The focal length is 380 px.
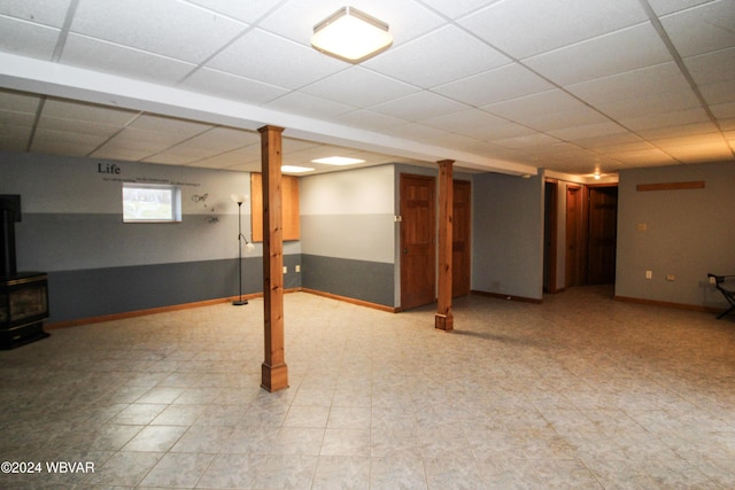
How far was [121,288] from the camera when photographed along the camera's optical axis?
231 inches

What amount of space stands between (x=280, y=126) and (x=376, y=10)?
5.87 ft

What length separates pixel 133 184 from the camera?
6.04 metres

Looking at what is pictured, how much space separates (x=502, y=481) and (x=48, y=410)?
11.4ft

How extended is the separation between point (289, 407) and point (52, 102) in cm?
302

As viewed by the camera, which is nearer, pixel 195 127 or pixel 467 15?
pixel 467 15

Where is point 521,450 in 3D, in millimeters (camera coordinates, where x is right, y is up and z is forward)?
(1030, -1371, 2553)

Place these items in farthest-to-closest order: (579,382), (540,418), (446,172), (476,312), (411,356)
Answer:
(476,312)
(446,172)
(411,356)
(579,382)
(540,418)

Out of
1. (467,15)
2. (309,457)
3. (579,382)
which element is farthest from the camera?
(579,382)

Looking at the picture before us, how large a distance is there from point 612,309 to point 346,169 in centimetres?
515

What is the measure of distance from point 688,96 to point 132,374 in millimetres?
5416

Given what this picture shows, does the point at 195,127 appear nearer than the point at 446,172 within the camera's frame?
Yes

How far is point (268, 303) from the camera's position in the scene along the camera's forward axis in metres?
3.40

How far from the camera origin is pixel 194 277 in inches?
261

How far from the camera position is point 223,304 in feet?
22.5

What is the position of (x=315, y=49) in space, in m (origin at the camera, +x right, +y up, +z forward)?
(-0.28, 1.06, 2.07)

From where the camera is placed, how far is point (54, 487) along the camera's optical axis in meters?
2.23

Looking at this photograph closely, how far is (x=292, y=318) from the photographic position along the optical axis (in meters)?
5.93

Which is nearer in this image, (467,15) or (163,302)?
(467,15)

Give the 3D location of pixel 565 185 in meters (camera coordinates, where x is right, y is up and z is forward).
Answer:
(4.17, 1.26, 8.05)

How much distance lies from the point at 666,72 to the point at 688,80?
288 millimetres

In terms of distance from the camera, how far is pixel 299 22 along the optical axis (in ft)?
5.93

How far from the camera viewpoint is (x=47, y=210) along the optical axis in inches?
208
